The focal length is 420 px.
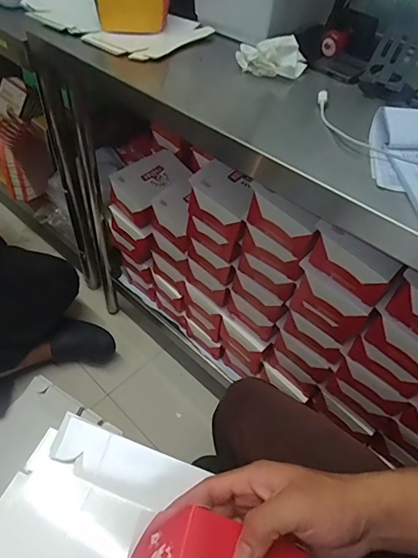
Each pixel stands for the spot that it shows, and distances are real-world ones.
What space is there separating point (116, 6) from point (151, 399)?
3.000ft

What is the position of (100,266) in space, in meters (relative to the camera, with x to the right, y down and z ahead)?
(-0.307, -0.036, 1.177)

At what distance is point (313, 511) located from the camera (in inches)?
12.32

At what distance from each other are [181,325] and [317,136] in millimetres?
641

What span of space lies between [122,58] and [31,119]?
765mm

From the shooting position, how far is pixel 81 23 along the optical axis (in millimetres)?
721

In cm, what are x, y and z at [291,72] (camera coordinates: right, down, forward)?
(12.0, -30.2, 61.0)

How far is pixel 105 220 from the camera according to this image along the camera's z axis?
1033 mm

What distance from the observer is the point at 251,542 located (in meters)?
0.30

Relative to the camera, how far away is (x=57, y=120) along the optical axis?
93.3cm

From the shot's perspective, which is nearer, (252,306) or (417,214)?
(417,214)

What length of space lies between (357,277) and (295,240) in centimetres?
10.3

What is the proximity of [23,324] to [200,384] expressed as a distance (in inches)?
19.88

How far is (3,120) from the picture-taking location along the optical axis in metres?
1.21

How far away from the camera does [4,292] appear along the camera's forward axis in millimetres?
1070

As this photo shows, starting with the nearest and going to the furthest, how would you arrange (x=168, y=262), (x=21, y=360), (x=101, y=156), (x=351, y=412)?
(x=351, y=412), (x=168, y=262), (x=21, y=360), (x=101, y=156)

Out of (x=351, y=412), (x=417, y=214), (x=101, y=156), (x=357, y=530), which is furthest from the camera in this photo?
(x=101, y=156)

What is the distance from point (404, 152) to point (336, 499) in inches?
14.70

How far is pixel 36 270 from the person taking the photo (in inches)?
43.07

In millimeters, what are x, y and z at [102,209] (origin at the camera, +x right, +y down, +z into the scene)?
(-258, -167, 1005)

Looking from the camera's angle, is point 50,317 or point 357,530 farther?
point 50,317

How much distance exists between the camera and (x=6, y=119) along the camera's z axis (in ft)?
3.96

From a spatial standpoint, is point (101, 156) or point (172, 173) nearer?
point (172, 173)
